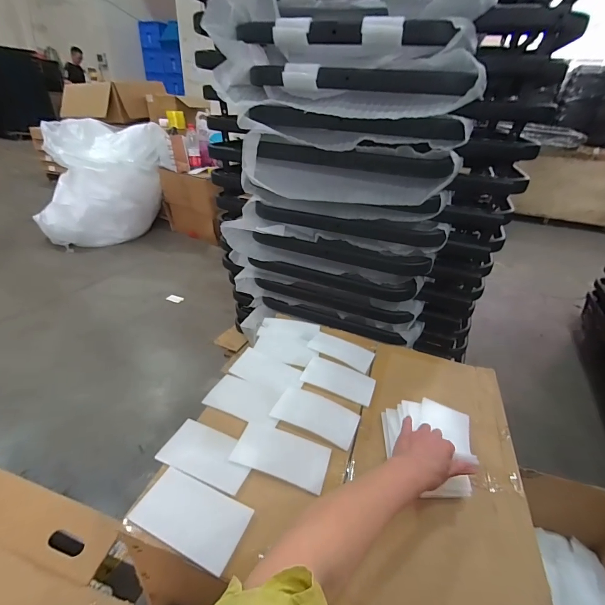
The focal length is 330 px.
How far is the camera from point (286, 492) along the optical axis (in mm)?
473

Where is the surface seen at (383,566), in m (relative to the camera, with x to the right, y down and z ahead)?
(0.097, 0.317, 0.399)

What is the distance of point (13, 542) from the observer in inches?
31.78

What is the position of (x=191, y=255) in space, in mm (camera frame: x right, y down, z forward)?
(-852, -363, 2554)

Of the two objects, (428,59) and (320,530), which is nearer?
(320,530)

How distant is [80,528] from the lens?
2.653ft

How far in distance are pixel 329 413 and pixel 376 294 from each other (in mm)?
498

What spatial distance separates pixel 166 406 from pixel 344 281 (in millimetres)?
931

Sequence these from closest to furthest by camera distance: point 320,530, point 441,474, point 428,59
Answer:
point 320,530 < point 441,474 < point 428,59

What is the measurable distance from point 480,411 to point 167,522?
0.560 metres

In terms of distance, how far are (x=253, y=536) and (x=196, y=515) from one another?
3.21 inches

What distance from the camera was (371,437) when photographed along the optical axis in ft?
1.899

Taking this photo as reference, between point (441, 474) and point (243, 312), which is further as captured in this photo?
point (243, 312)

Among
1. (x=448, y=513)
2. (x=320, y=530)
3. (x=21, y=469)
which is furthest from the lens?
(x=21, y=469)

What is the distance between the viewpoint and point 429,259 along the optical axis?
0.875 meters

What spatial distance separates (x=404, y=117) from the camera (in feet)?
2.268

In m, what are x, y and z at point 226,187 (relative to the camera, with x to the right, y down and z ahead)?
(-0.274, -0.414, 1.200)

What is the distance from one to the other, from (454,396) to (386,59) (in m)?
0.717

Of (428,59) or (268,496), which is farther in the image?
(428,59)

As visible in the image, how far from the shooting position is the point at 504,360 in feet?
5.589

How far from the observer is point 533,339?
62.84 inches

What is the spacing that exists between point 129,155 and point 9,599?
2543mm

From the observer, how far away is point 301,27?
2.364 feet
